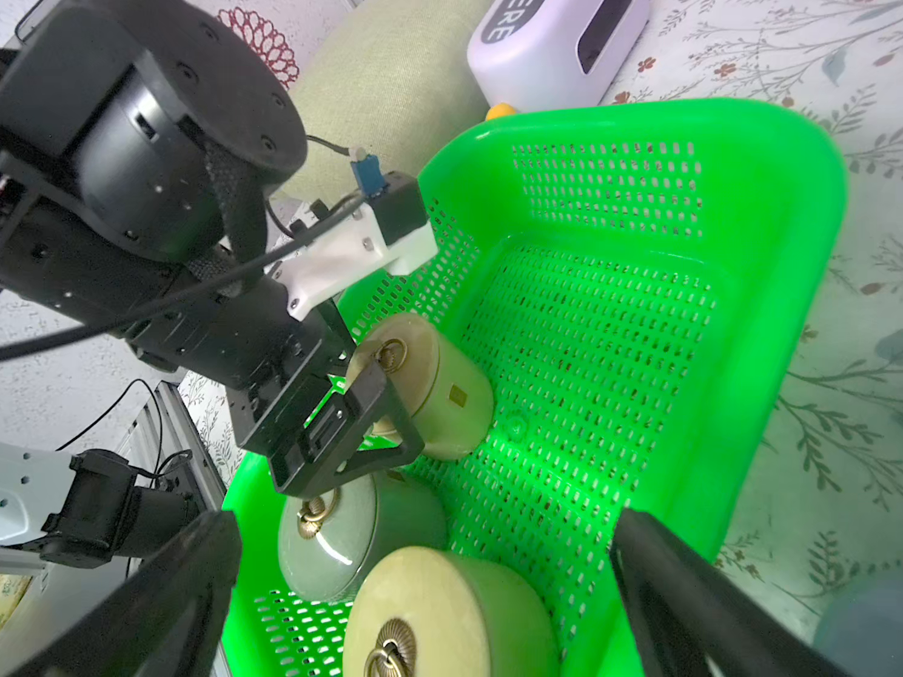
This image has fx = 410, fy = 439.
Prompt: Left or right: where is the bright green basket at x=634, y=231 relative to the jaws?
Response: right

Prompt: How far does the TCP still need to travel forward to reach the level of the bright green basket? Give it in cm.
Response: 22.9 cm

